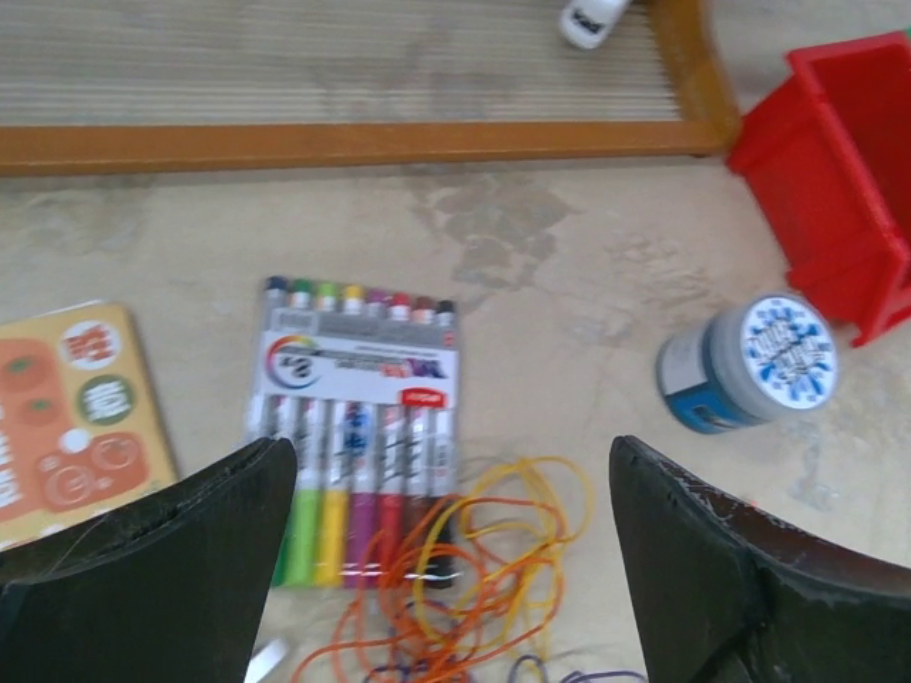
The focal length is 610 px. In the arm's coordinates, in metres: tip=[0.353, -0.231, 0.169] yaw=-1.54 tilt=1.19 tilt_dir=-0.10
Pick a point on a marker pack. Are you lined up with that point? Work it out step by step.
Marker pack: at (360, 470)
Where the gripper would land if it went straight down: (366, 501)
Gap right in the picture ≈ -0.003 m
Gap up in the picture ≈ 0.014 m
Picture right, in the arm's axes = (cos(yaw), sin(yaw)) = (cos(-1.54), sin(-1.54)) = (0.031, -1.000)
Picture up, in the arm's axes = (-sin(yaw), cos(yaw)) = (1.000, 0.031)
Move = gap right × picture right + gap up × picture up = -0.003 × (0.031, -1.000) + 0.014 × (1.000, 0.031) = (0.014, 0.003) m
New position = tip + move = (0.353, -0.231) + (0.014, 0.003) = (0.367, -0.228) m
Distance to move = √(0.014² + 0.003²) = 0.014 m
Lined up (within 0.02 m)? 0.014 < 0.02, so yes
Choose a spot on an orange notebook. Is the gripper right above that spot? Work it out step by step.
Orange notebook: at (26, 413)
Where the gripper would land if it went straight down: (366, 501)
Gap right in the picture ≈ -0.138 m
Gap up in the picture ≈ 0.029 m
Picture right, in the arm's axes = (cos(yaw), sin(yaw)) = (cos(-1.54), sin(-1.54)) = (0.031, -1.000)
Picture up, in the arm's axes = (-sin(yaw), cos(yaw)) = (1.000, 0.031)
Move = gap right × picture right + gap up × picture up = -0.138 × (0.031, -1.000) + 0.029 × (1.000, 0.031) = (0.025, 0.139) m
New position = tip + move = (0.353, -0.231) + (0.025, 0.139) = (0.378, -0.092) m
Distance to move = √(0.025² + 0.139²) = 0.141 m
Lined up (within 0.02 m)? 0.141 ≥ 0.02, so no
